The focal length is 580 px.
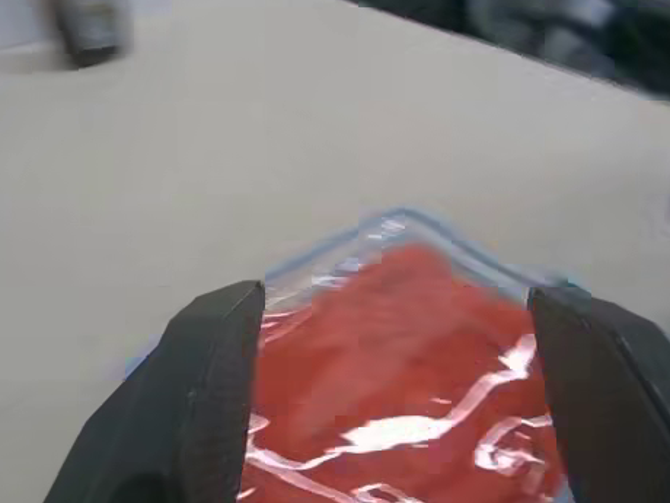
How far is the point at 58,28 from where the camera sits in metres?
0.562

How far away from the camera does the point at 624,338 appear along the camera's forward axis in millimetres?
72

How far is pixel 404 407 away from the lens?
280mm

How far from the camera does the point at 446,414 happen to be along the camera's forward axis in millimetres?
276

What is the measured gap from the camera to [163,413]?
6.3 cm

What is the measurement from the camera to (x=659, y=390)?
0.063m

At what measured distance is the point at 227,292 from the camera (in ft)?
0.309

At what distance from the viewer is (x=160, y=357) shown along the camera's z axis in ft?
0.234

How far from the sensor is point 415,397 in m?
0.285
